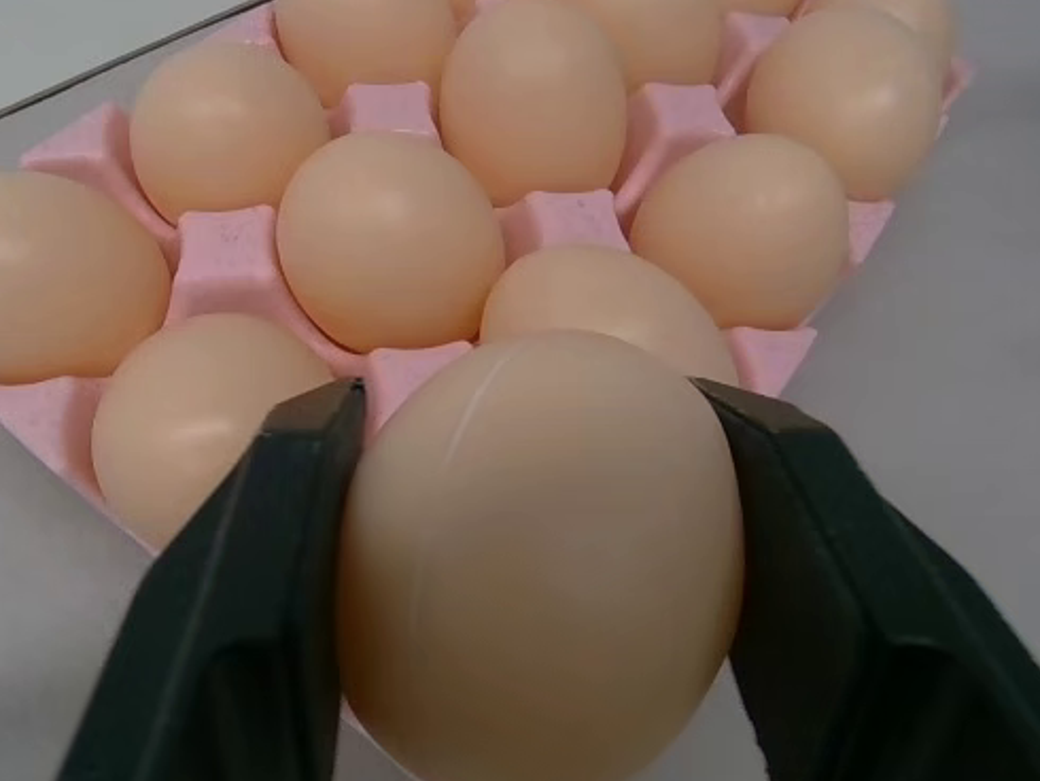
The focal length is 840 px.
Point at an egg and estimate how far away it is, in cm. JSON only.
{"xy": [538, 563], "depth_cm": 7.4}
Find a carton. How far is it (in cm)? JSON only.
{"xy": [230, 247], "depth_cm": 14.2}
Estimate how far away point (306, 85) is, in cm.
16.8
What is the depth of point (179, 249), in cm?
15.6
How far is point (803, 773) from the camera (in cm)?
6.9
